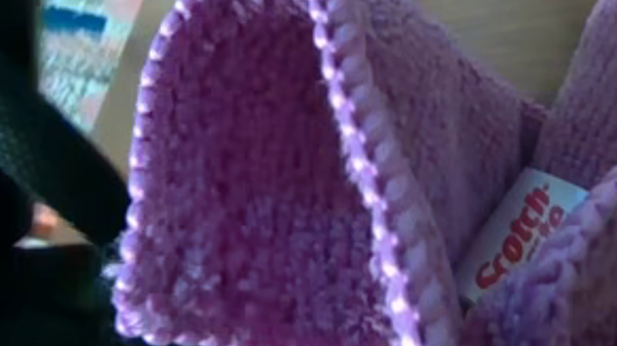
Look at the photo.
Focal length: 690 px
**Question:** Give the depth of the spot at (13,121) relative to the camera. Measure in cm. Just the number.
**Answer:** 13.7

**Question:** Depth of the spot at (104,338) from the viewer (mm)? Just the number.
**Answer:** 159

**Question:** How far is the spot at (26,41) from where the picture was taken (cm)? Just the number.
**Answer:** 14.4

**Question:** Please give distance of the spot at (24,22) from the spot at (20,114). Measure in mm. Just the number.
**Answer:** 19

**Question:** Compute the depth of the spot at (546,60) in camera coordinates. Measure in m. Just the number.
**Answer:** 0.270

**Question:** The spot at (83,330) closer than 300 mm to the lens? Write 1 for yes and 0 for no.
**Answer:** 1

